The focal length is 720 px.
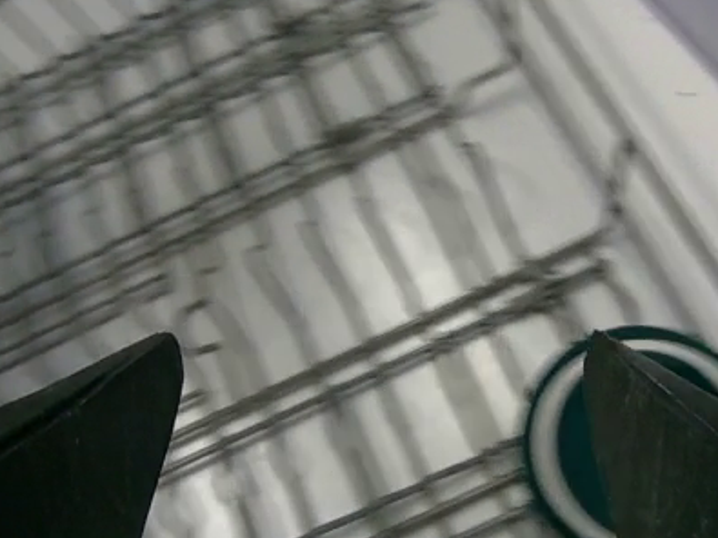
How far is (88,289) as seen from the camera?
15.94 inches

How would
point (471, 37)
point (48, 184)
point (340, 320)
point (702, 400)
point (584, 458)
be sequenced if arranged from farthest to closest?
1. point (48, 184)
2. point (471, 37)
3. point (340, 320)
4. point (584, 458)
5. point (702, 400)

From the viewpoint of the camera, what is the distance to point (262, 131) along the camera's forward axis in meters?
0.412

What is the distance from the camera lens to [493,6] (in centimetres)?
40.2

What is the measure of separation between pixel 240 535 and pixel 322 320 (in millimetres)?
108

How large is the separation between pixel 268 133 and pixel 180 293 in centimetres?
10.2

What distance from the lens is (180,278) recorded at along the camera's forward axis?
39.3cm

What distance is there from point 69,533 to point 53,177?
1.228 ft

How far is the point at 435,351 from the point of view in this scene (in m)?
0.342

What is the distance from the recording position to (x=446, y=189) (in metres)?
0.370

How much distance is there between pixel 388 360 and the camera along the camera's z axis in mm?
345

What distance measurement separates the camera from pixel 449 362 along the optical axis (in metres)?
0.338

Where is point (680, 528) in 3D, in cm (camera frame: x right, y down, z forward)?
(4.3, 3.5, 9.3)

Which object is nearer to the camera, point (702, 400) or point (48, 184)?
point (702, 400)

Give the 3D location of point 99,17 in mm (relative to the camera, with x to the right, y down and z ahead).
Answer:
(-170, -165, 476)

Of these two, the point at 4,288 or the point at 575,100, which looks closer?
the point at 575,100

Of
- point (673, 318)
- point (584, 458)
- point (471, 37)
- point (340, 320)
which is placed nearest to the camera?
point (584, 458)

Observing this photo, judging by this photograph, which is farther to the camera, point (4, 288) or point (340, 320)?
point (4, 288)

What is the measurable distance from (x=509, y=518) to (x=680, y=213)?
0.164 metres

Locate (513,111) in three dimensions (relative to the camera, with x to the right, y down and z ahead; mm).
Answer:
(82, -84, 376)

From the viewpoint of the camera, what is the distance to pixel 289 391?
355 mm

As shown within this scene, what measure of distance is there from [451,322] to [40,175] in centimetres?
26.8

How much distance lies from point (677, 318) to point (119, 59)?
0.363 metres
